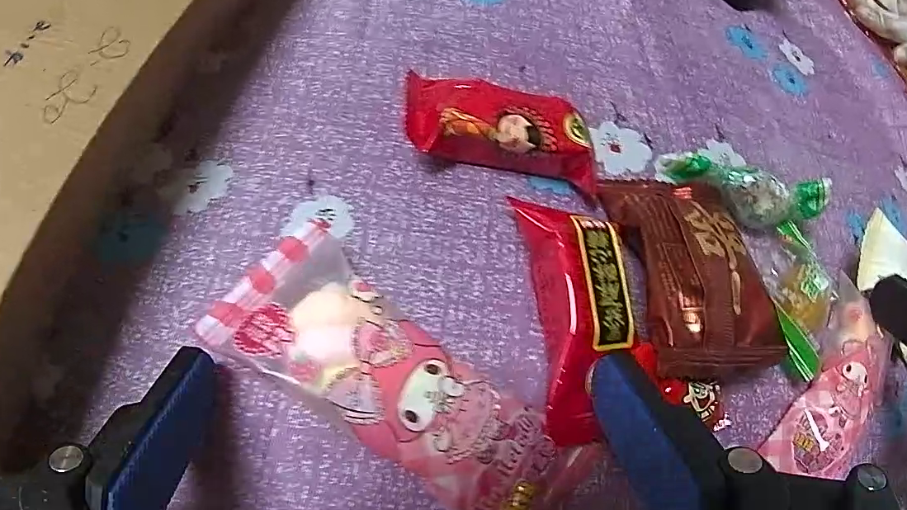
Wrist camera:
What is the direct line distance between the pink cartoon packet seen at (x=299, y=320) and the shallow cardboard box seen at (x=51, y=37)? Tell me briefly.
About 16.5 centimetres.
What is the length of the dark red packet seen at (x=483, y=123) at its widest or tallest, whichever is longer? Tell me briefly.
close to 5.8 centimetres
